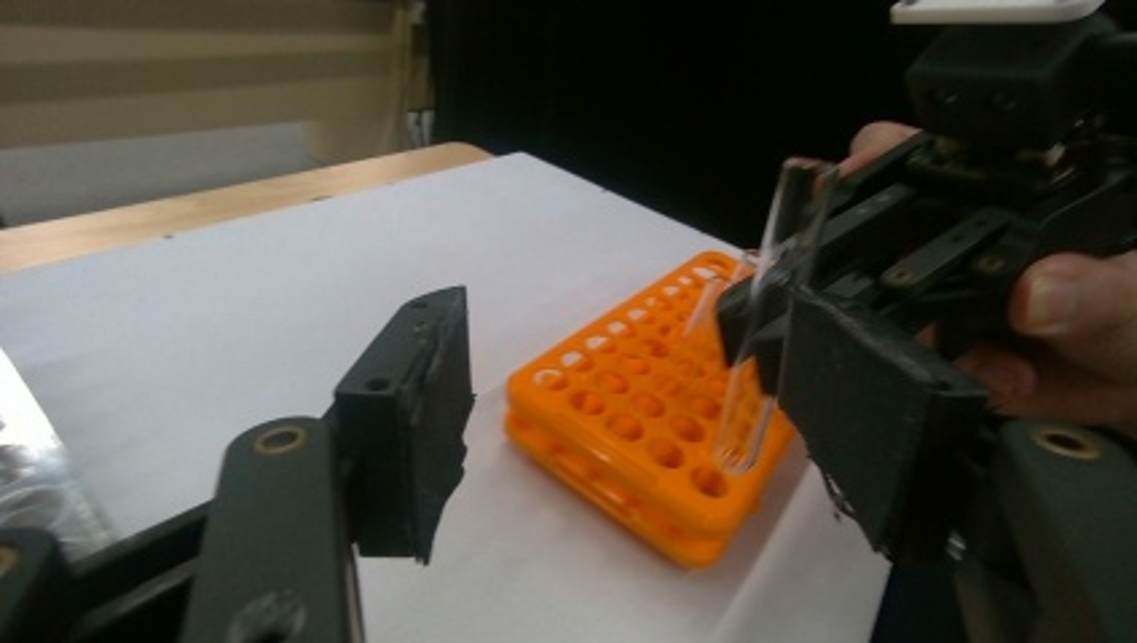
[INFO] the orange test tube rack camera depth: 11 inches
